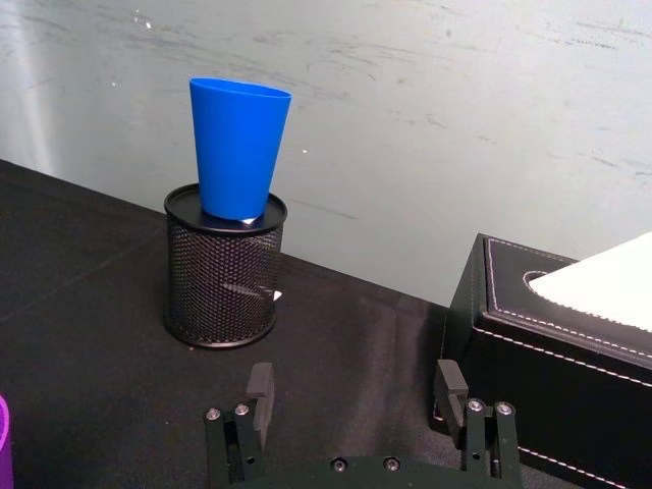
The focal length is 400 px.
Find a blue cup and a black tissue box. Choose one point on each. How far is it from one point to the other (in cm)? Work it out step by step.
Blue cup: pixel (238, 117), depth ≈ 23.0 cm
Black tissue box: pixel (574, 371), depth ≈ 21.6 cm
Gap across the image ≈ 23.3 cm
Depth gap = 23.0 - 21.6 = 1.4 cm
Total distance = sqrt(gap across the image^2 + depth gap^2) = sqrt(23.3^2 + 1.4^2) = 23.3 cm
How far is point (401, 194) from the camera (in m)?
0.643
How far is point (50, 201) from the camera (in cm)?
45.2
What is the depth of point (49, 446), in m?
0.209
